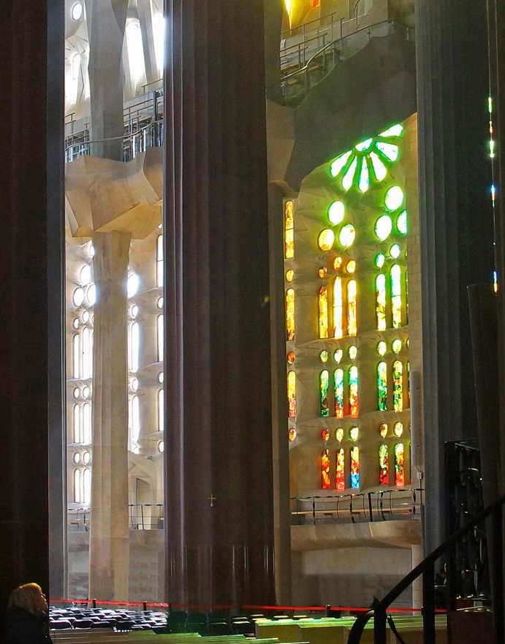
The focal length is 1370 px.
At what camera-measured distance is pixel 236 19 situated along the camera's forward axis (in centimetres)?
1867

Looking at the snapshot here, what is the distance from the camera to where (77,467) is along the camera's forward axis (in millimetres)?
48120

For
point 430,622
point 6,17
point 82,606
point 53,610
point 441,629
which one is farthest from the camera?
point 82,606

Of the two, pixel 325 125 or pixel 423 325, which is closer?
pixel 423 325

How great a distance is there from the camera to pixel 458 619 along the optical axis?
662 cm

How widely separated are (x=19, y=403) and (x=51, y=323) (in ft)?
57.5

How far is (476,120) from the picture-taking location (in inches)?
665

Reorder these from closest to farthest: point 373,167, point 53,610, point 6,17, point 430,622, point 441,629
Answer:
point 430,622, point 6,17, point 441,629, point 53,610, point 373,167

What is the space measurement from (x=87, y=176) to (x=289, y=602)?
1242 centimetres

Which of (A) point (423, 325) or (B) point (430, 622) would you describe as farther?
(A) point (423, 325)

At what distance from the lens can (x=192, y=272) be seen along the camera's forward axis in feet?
59.4

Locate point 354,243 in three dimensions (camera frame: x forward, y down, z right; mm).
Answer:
(35351, -2010, 2615)

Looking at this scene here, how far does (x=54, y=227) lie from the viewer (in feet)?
83.5

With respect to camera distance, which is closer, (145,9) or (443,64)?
(443,64)

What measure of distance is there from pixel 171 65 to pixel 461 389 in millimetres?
6170

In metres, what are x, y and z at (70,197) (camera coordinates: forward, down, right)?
(36.48, -3.32, -4.86)

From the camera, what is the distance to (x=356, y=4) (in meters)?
35.5

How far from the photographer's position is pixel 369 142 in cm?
3451

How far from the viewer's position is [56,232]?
83.6ft

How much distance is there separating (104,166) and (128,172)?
90 centimetres

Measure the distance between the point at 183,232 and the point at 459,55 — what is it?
4277 mm

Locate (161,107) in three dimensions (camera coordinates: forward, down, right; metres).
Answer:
(43.84, -6.88, -2.91)

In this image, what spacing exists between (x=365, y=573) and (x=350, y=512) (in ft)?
5.67
